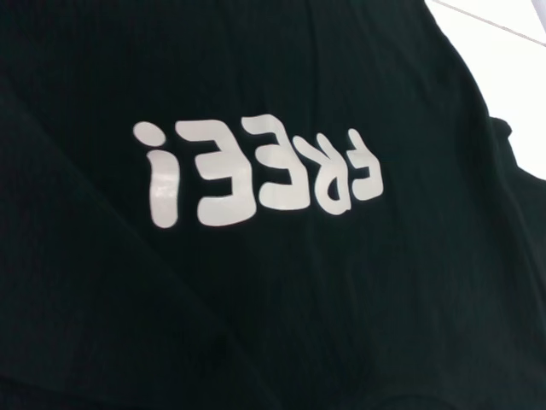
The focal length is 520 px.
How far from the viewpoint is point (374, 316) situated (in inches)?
11.09

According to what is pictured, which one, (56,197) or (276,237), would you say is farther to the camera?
(276,237)

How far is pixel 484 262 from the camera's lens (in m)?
0.383

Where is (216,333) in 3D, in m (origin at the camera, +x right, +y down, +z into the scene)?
(-0.021, 0.051, 0.212)

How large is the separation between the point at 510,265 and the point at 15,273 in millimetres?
351

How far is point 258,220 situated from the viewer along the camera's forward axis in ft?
0.829

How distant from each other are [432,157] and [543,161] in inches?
9.58

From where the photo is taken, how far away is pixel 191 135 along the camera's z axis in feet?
0.799

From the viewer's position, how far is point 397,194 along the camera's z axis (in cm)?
34.4

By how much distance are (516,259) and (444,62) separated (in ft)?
0.597

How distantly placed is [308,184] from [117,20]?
12.6cm

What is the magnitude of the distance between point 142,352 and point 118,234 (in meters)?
0.045

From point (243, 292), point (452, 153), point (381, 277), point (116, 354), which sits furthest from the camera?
point (452, 153)

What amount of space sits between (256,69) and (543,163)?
0.403 meters

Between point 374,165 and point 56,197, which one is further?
point 374,165

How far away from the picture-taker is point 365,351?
0.267 metres

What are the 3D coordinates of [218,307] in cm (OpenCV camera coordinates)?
(-2.0, 4.2, 21.8)

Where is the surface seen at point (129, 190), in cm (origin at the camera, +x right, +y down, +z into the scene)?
(-5.6, -0.7, 21.0)

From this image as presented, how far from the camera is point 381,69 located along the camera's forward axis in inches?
15.47

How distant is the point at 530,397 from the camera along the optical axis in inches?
14.00

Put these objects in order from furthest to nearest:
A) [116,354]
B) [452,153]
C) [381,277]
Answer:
1. [452,153]
2. [381,277]
3. [116,354]

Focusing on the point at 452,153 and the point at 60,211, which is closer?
the point at 60,211

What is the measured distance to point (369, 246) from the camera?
11.92 inches
